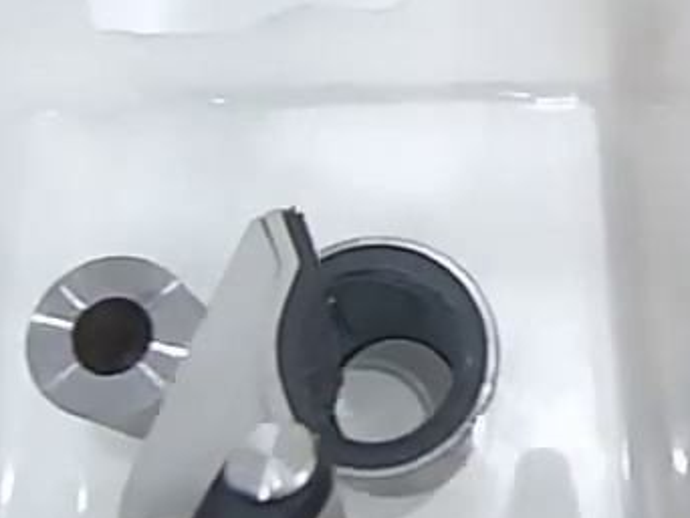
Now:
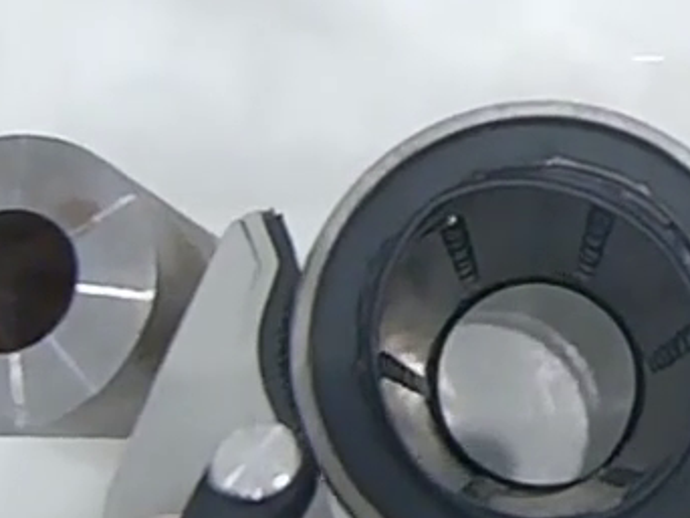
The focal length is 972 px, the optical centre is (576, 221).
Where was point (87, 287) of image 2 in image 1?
[155, 344]
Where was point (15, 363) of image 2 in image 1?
[114, 382]
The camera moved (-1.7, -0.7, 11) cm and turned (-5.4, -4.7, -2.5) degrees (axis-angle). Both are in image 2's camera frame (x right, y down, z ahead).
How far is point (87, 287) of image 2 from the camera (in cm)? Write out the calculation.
Match in image 1: (155, 344)
Lens distortion: small
Without the rotation = (155, 344) rotated by (5.4, 4.7, 2.5) degrees = (246, 233)
Disparity in x = 246 - 87 = 159 px
Pixels from centre = 246 - 576 = -330 px
Depth = (focal length * move right - pixels from centre * move ahead) / disparity = (972 * (-1.7) - (-330) * 11) / 159 = (-1652.4 - (-3630)) / 159 = 1977.6 / 159 = 12.4 cm
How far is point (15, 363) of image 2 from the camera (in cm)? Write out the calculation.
Match in image 1: (114, 382)
Lens distortion: small
Without the rotation = (114, 382) rotated by (5.4, 4.7, 2.5) degrees = (208, 268)
Disparity in x = 208 - 15 = 193 px
Pixels from centre = 208 - 576 = -368 px
Depth = (focal length * move right - pixels from centre * move ahead) / disparity = (972 * (-1.7) - (-368) * 11) / 193 = (-1652.4 - (-4048)) / 193 = 2395.6 / 193 = 12.4 cm
